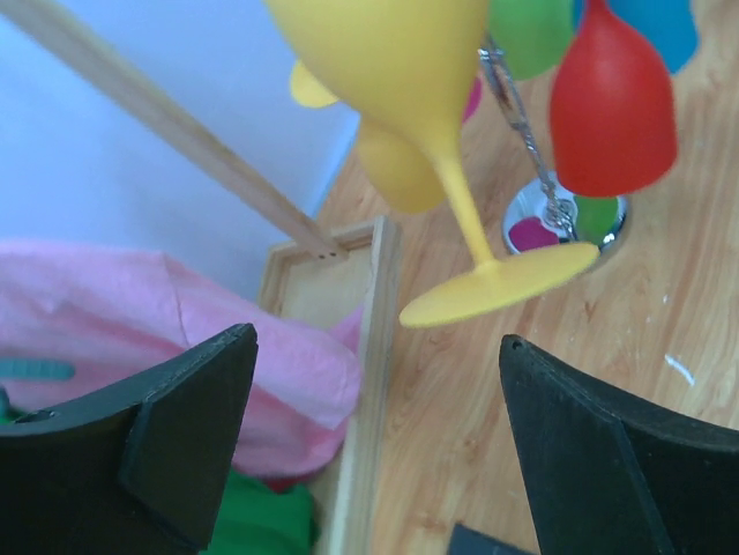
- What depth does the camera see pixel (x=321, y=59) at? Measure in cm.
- Roughly 14.9cm.
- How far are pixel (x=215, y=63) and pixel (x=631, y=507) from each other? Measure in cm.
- Estimated: 76.7cm.
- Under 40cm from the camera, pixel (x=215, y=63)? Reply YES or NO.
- NO
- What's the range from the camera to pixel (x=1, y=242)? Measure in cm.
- About 25.4cm from the camera.
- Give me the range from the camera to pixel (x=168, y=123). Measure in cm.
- The camera is 48.7cm from pixel (x=168, y=123).
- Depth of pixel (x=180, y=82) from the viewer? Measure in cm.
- Looks like 64.7cm.
